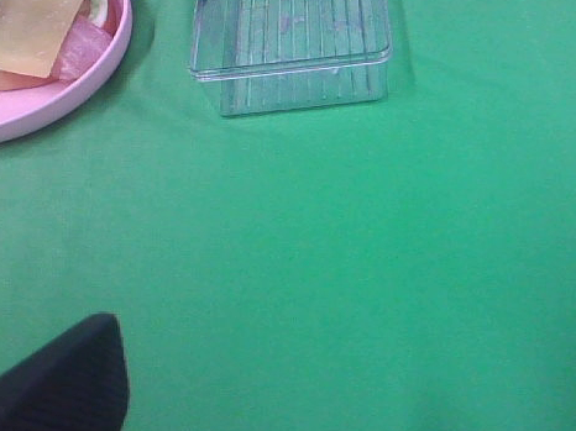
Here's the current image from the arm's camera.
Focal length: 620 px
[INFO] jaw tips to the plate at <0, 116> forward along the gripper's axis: 33.9 cm
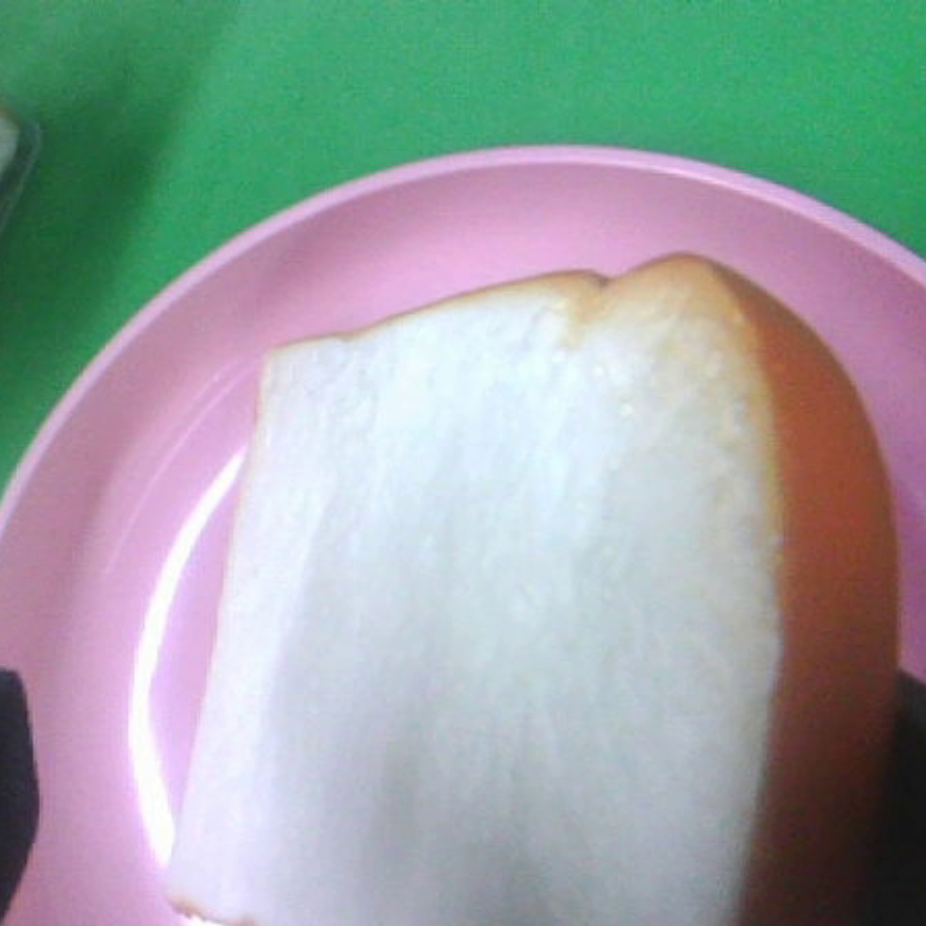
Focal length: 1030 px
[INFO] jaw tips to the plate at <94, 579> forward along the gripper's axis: 8.9 cm
